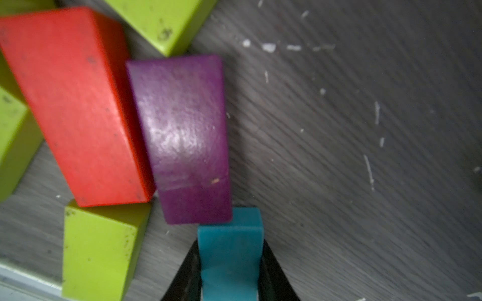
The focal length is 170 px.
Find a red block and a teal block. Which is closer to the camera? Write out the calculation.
Red block: pixel (64, 48), depth ≈ 4.7 cm
Teal block: pixel (230, 243), depth ≈ 7.6 cm
Depths: 4.7 < 7.6
Closer to the camera: red block
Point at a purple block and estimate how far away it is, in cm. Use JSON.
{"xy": [178, 87], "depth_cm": 5.2}
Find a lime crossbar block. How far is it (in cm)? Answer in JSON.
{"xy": [104, 231], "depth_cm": 7.2}
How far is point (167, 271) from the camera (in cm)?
10.2
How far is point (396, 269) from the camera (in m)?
0.10
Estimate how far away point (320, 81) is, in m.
0.06
